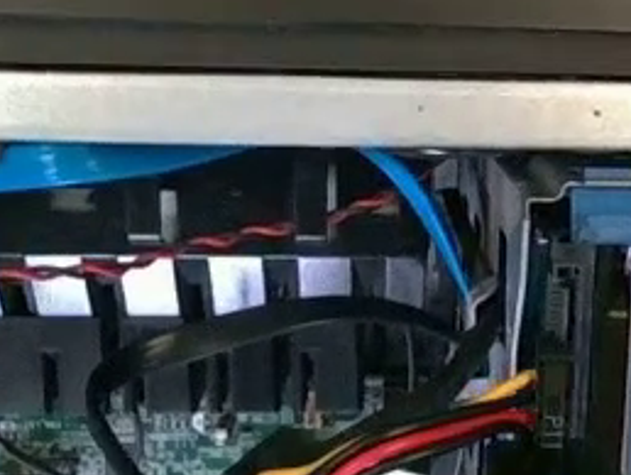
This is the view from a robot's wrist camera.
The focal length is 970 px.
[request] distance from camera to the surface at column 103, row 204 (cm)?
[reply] Roughly 22.7 cm
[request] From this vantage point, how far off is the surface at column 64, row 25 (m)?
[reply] Roughly 0.151 m
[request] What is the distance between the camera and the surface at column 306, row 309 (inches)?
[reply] Roughly 9.2 in
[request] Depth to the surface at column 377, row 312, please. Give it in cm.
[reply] Roughly 23.0 cm
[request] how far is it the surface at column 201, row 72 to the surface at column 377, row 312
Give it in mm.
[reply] Roughly 95 mm
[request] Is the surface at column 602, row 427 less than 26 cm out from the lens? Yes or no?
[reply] Yes
